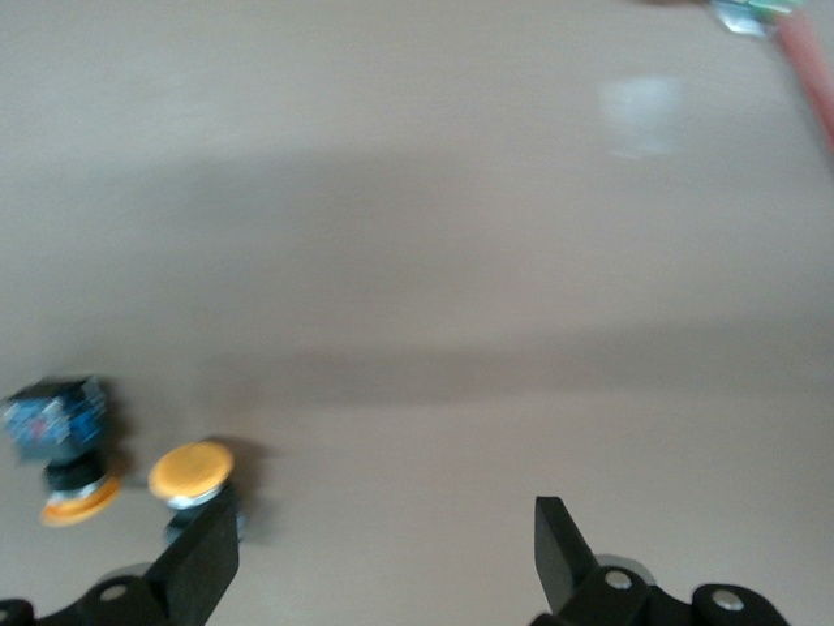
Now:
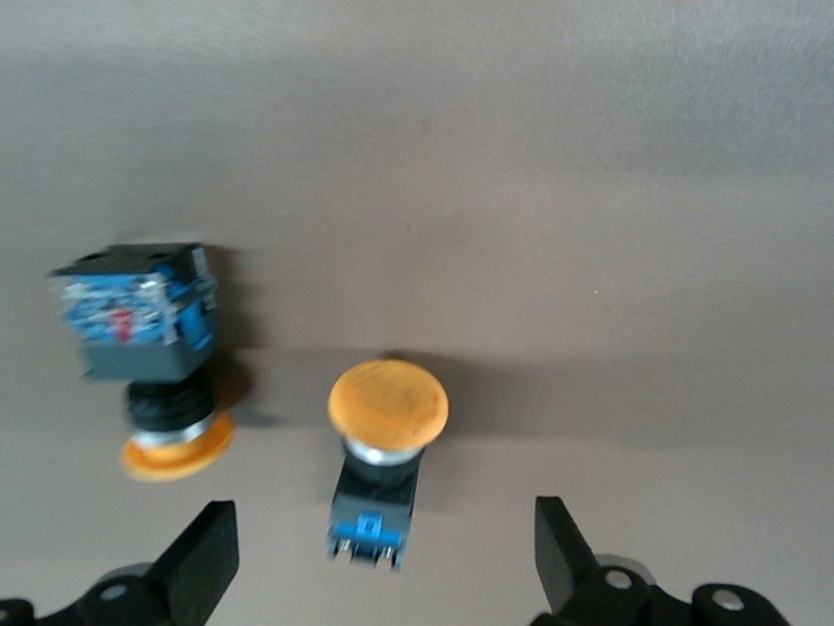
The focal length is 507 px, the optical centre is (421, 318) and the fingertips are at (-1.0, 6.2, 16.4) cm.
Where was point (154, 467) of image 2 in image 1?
[60, 515]
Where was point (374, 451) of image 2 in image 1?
[183, 500]
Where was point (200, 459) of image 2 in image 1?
[90, 508]
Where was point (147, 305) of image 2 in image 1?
[52, 416]
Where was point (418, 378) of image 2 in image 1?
[213, 454]
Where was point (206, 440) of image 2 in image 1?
[96, 495]
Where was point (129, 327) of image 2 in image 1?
[42, 431]
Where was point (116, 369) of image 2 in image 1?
[36, 455]
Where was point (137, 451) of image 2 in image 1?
[50, 507]
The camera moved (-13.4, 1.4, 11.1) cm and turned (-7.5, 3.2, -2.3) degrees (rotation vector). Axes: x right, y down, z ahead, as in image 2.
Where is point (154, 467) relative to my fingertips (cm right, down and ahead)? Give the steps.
Same point in image 1: (60, 515)
Lens distortion: small
With the camera's turn undone = (60, 515) rotated by (7.5, -3.2, 2.3) degrees = (25, 434)
Shift in x = 25 − 154 = -129 px
Pixels from centre = 25 − 421 = -396 px
Depth = (focal length × move right − pixels from centre × move ahead) / shift = (507 × (-13.4) − (-396) × 11.1) / (-129) = (-6793.8 − (-4395.6)) / (-129) = -2398.2 / (-129) = 18.6 cm
Right of the camera = (x − centre x) × depth / focal length = (154 − 421) × 18.6 / 507 = -9.8 cm
Down from the camera = (y − centre y) × depth / focal length = (467 − 318) × 18.6 / 507 = 5.5 cm
From the fingertips = (right, down, depth) − fingertips = (-9.8, 5.5, 18.6) − (-1.0, 6.2, 16.4) = (-8.8, -0.7, 2.2) cm
Is that point where the fingertips would close? no
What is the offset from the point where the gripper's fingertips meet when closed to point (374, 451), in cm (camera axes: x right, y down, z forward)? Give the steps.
Same point in image 1: (183, 500)
Lens distortion: small
With the camera's turn undone = (183, 500) rotated by (7.5, -3.2, 2.3) degrees = (151, 422)
Shift in x = 151 − 374 = -223 px
Pixels from centre = 151 − 421 = -270 px
Depth = (focal length × move right − pixels from centre × move ahead) / shift = (507 × (-13.4) − (-270) × 11.1) / (-223) = (-6793.8 − (-2997)) / (-223) = -3796.8 / (-223) = 17.0 cm
Right of the camera = (x − centre x) × depth / focal length = (374 − 421) × 17.0 / 507 = -1.6 cm
Down from the camera = (y − centre y) × depth / focal length = (451 − 318) × 17.0 / 507 = 4.5 cm
From the fingertips = (right, down, depth) − fingertips = (-1.6, 4.5, 17.0) − (-1.0, 6.2, 16.4) = (-0.6, -1.7, 0.6) cm
Is that point where the fingertips would close? maybe
